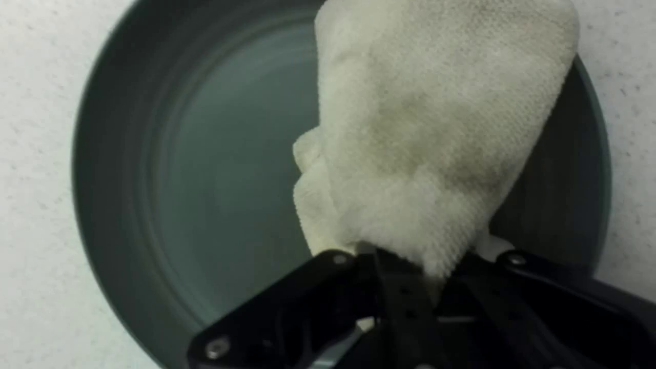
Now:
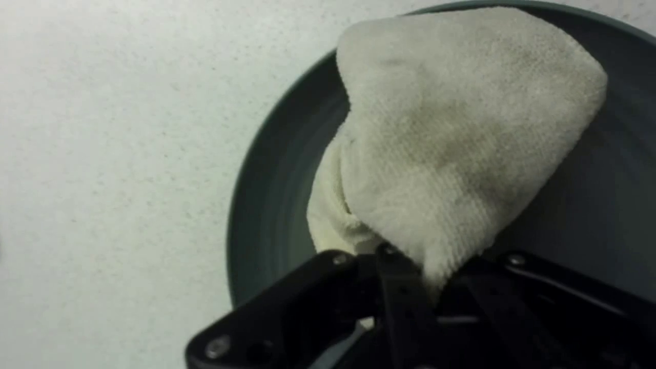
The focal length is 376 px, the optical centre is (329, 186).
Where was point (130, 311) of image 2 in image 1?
[2, 323]
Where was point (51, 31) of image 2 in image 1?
out of view
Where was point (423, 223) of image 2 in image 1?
moved
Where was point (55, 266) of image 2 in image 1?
out of view
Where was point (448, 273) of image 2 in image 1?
on the gripper
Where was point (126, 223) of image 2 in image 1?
out of view
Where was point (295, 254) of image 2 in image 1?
[174, 229]
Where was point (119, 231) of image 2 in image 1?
out of view
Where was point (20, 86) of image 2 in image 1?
out of view
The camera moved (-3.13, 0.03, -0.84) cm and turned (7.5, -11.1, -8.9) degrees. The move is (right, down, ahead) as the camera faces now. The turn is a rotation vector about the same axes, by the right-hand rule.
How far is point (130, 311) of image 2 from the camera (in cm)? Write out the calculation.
Same point in image 1: (2, 323)
Lens distortion: small
With the camera's turn undone = (2, 323) rotated by (-7.5, 11.1, 8.9) degrees = (83, 315)
Disparity in x = 83 − 130 = -47 px
Pixels from centre = 83 − 329 = -246 px
Depth = (focal length × move right − pixels from centre × move ahead) / disparity = (376 × (-3.13) − (-246) × (-0.84)) / (-47) = (-1176.88 − 206.64) / (-47) = -1383.52 / (-47) = 29.4 cm
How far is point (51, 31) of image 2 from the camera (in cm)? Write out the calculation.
Same point in image 1: out of view, so can't triangulate
Estimated depth ≈ 32.9 cm
